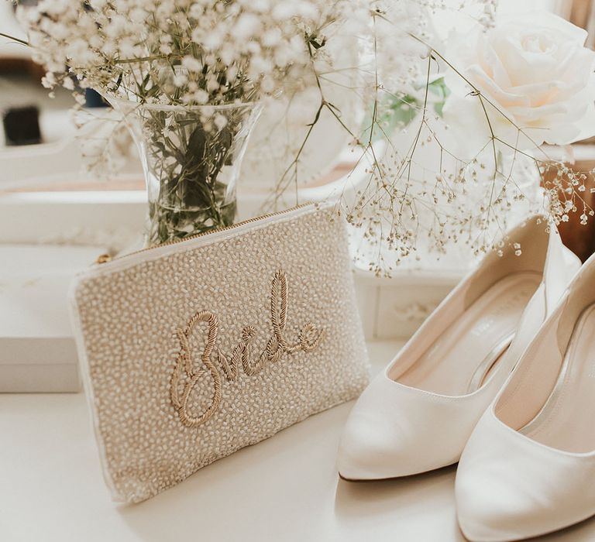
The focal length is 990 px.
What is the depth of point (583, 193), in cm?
88.0
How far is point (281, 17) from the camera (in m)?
0.571
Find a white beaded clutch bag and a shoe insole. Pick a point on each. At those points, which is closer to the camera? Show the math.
White beaded clutch bag: at (216, 344), depth ≈ 62.2 cm
Shoe insole: at (473, 340), depth ≈ 75.6 cm
Comparison: 62.2 < 75.6
Closer: white beaded clutch bag
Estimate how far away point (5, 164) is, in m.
0.793
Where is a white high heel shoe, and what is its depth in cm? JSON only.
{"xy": [455, 361], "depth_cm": 74.2}
